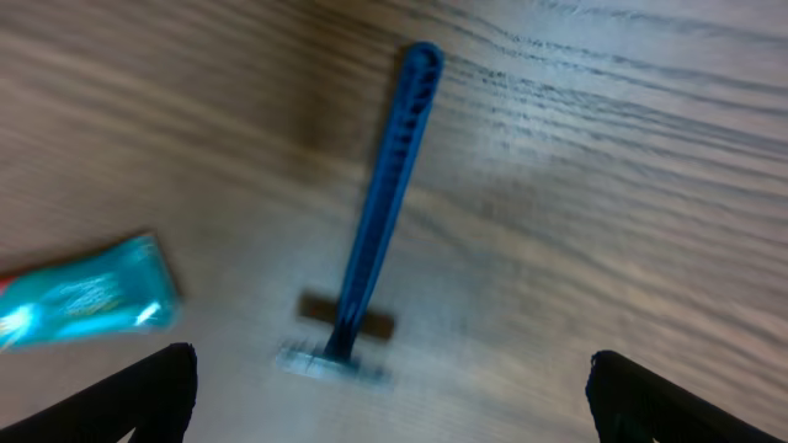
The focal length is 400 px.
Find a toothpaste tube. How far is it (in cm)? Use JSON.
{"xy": [102, 294], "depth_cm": 14.1}
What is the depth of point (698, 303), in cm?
14.0
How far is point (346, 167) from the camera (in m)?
0.129
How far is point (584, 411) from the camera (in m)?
0.161
